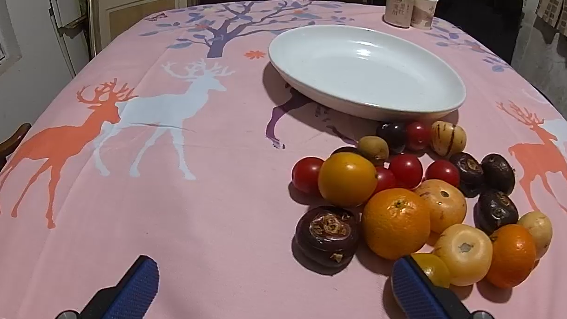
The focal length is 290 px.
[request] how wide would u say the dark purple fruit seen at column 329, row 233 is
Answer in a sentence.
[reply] I'd put it at 4.1 cm.
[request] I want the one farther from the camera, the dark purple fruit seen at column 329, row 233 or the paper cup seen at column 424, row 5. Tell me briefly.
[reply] Looks like the paper cup.
